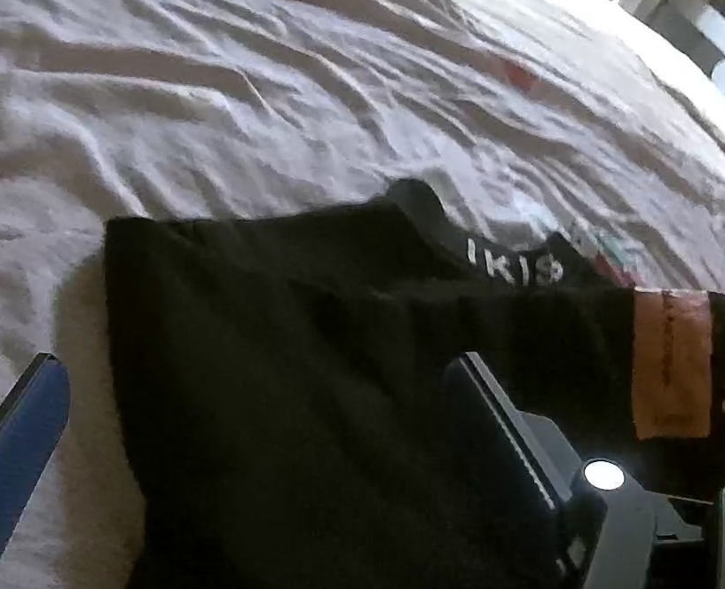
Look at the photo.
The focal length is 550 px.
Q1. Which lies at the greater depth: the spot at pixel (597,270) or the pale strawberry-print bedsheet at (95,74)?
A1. The spot at pixel (597,270).

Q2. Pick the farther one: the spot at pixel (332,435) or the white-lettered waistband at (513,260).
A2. The white-lettered waistband at (513,260).

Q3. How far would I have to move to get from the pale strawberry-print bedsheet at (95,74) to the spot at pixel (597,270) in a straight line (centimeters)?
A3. 35.3 cm.

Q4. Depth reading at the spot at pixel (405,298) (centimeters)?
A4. 24.8 cm.

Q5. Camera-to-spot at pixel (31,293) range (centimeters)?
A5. 17.8 cm.

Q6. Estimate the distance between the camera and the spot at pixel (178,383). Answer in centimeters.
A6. 17.3 cm.

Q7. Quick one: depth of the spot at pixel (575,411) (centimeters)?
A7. 24.2 cm.

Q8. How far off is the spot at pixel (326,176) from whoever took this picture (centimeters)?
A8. 29.4 cm.

